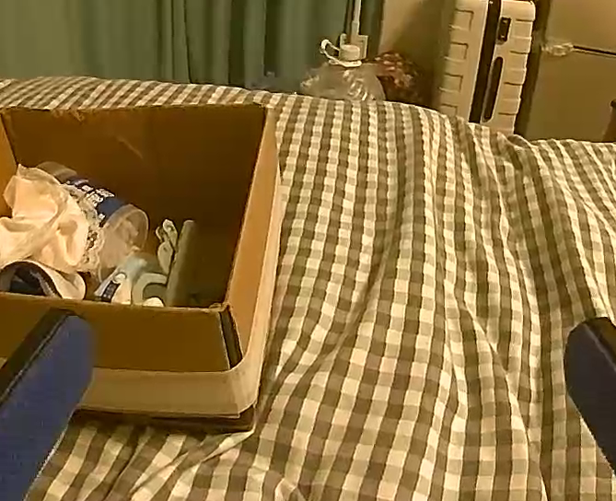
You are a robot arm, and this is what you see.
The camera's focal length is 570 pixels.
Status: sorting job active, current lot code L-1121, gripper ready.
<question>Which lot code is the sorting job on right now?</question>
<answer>Lot code L-1121</answer>
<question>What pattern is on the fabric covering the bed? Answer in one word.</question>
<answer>Checkered</answer>
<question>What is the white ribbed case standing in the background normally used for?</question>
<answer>Packing belongings for travel</answer>
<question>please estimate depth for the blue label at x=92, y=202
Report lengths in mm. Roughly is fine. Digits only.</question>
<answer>367</answer>
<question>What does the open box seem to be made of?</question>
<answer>It seems to be made of cardboard.</answer>
